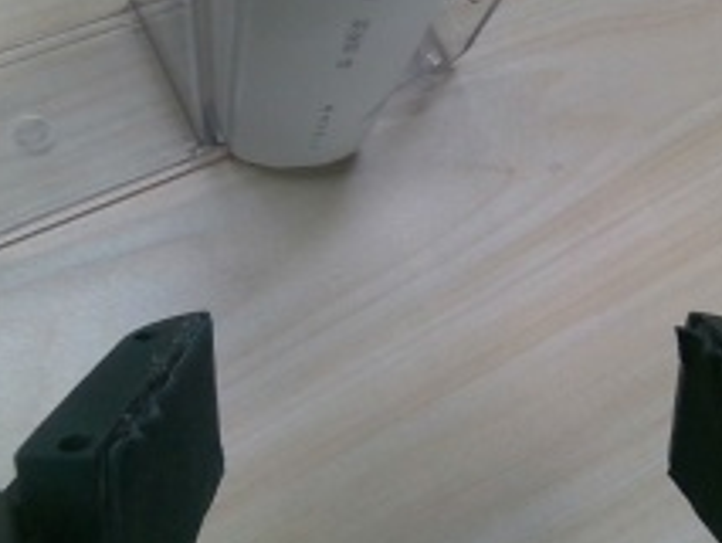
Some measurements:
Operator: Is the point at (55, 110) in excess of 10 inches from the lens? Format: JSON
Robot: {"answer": false}
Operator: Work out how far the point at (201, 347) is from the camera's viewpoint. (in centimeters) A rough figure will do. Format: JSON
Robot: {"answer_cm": 10}
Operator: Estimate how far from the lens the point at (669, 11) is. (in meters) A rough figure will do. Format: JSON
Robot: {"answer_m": 0.24}
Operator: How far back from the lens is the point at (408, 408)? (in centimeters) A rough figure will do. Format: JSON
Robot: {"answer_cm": 20}
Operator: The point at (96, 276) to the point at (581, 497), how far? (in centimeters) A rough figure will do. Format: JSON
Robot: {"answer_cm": 14}
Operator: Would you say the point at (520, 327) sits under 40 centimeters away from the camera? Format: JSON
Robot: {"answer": true}
